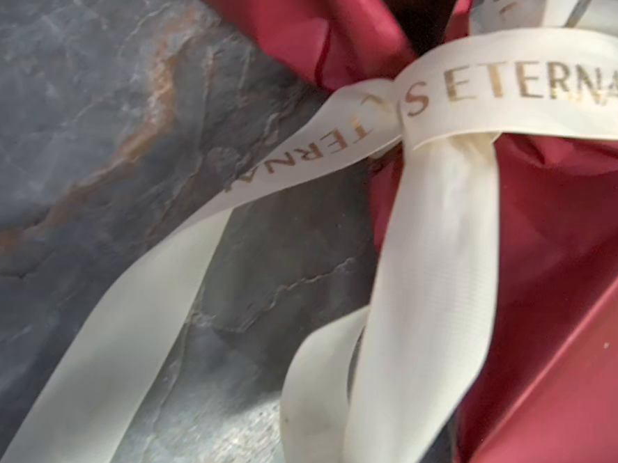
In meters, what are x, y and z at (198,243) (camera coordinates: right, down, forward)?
(-0.033, 0.003, 0.153)

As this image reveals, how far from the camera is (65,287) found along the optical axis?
140 mm

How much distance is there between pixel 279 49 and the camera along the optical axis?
0.498 ft

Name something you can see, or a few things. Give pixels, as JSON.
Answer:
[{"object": "cream ribbon", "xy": [441, 270]}]

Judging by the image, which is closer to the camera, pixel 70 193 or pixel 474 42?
pixel 474 42

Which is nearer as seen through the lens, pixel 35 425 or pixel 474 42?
pixel 474 42

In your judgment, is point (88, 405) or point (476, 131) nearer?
point (476, 131)

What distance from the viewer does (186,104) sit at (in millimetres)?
152

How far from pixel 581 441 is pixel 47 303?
0.156m

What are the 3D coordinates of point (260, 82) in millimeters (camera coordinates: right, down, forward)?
(-15, -48, 161)

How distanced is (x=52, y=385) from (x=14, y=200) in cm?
4.7

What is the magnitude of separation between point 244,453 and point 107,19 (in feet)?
0.431

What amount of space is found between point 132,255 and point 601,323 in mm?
140

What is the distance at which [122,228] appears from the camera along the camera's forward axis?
145mm

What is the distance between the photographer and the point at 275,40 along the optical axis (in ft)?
0.484

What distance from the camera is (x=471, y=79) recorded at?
0.105m

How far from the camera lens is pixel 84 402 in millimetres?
141

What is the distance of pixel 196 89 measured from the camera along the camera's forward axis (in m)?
0.153
